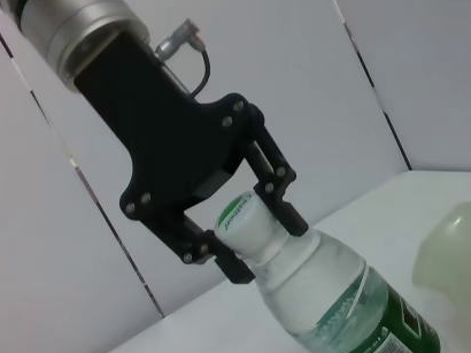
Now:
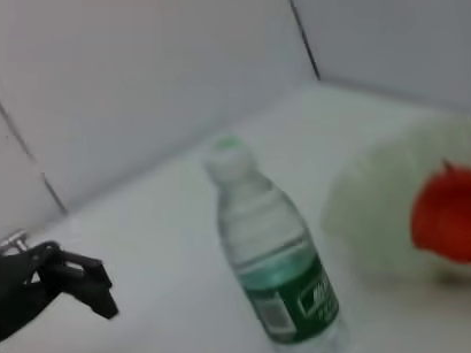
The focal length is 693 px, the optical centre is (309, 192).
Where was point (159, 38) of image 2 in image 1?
hidden
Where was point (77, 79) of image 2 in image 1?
hidden
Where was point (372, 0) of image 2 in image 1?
[454, 73]
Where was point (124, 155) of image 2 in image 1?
hidden
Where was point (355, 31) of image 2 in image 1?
[440, 109]
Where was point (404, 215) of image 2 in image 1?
out of view
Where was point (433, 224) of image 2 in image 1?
out of view
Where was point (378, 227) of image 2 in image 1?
out of view
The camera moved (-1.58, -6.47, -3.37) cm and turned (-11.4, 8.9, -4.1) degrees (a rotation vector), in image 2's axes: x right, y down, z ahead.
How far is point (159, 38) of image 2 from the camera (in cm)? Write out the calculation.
In image 1: hidden, so can't triangulate
Depth: about 90.1 cm
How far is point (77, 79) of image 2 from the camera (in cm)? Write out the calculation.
In image 1: hidden, so can't triangulate
Depth: about 86.5 cm
